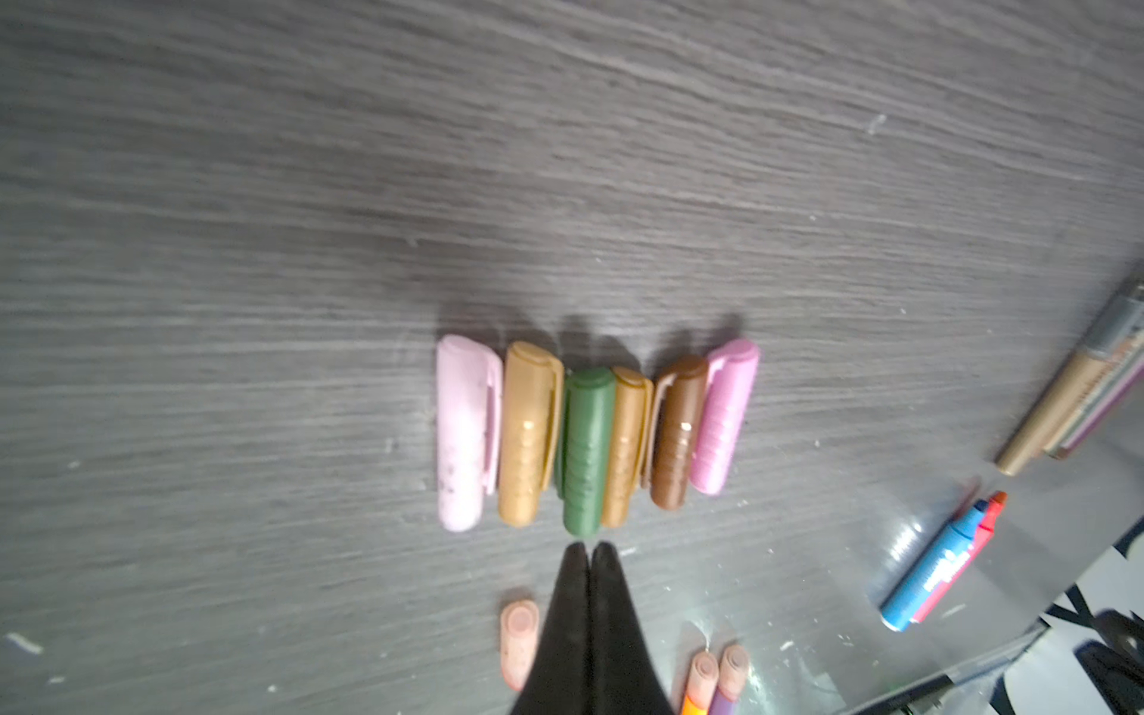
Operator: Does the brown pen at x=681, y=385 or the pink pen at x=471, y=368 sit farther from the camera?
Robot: The brown pen.
